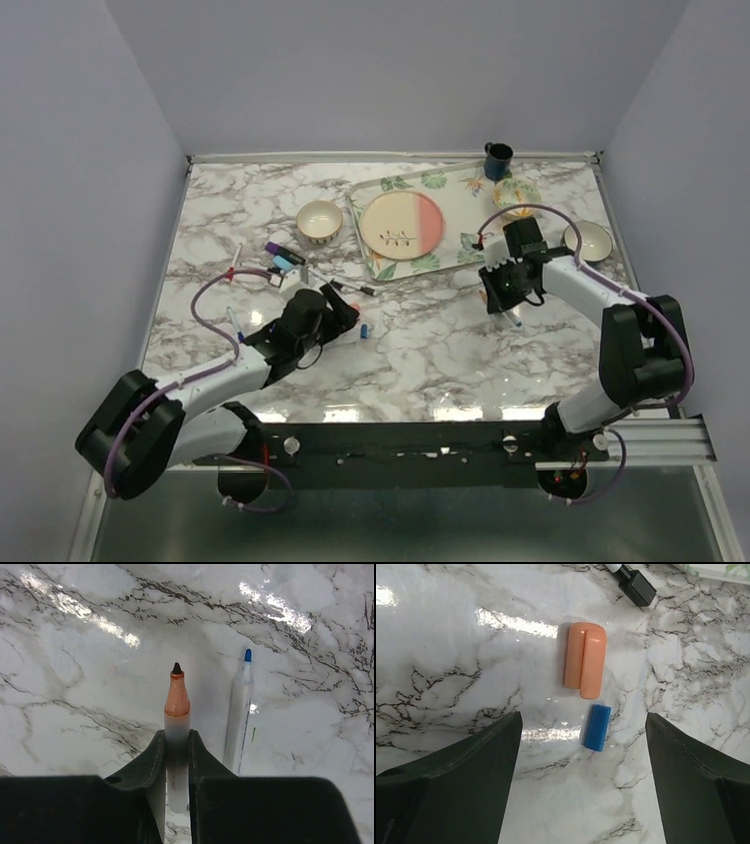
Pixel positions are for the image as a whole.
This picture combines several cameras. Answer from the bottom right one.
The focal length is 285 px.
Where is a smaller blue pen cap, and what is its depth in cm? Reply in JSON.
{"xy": [596, 726], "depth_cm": 18.9}
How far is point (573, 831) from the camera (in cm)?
20.0
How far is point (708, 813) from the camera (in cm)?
7.1
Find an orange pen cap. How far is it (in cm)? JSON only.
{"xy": [584, 660], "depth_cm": 16.5}
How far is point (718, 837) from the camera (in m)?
0.07
